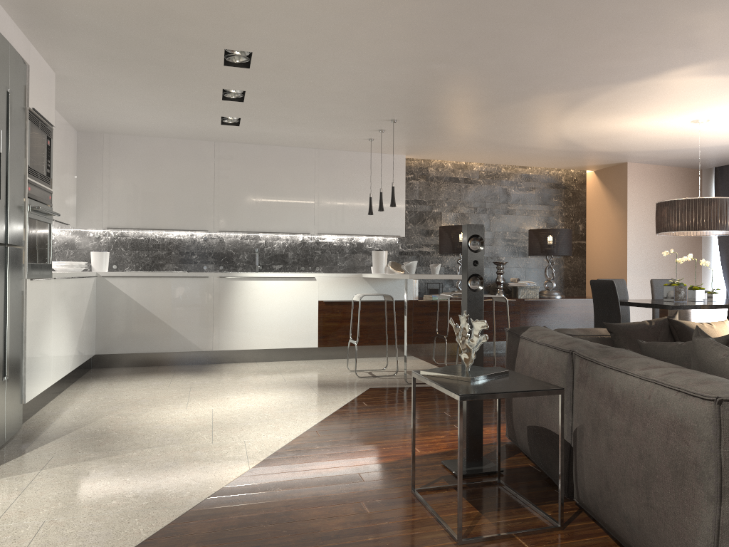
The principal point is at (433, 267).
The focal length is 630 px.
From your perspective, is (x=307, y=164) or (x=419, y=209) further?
(x=419, y=209)

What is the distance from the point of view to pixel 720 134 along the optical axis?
6.64 m

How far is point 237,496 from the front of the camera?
9.31ft

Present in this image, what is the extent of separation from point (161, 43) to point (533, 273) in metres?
5.98

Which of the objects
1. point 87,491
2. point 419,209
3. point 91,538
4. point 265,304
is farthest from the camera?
point 419,209

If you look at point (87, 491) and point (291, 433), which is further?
point (291, 433)

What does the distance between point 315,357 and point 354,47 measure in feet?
13.3

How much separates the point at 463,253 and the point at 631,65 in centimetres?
219

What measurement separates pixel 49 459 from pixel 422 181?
5.77 metres

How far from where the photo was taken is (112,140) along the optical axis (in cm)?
682

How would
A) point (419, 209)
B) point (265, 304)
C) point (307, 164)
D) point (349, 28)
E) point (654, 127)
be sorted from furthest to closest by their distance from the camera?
point (419, 209), point (307, 164), point (265, 304), point (654, 127), point (349, 28)

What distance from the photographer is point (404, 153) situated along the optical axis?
25.6ft

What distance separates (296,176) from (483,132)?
92.6 inches

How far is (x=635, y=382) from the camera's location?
86.7 inches

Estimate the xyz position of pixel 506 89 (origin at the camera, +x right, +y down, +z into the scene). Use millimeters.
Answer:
(591, -1433, 5048)

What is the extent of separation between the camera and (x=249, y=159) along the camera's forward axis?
7288 mm

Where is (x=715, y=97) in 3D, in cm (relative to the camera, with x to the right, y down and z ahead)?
(236, -142, 525)

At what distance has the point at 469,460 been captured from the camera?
10.6 feet

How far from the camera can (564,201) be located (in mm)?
9076

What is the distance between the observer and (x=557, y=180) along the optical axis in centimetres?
904

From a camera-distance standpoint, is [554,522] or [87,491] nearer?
[554,522]

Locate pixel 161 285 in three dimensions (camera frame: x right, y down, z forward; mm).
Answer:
(-2881, 198, 6646)

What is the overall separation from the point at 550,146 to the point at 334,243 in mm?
2912
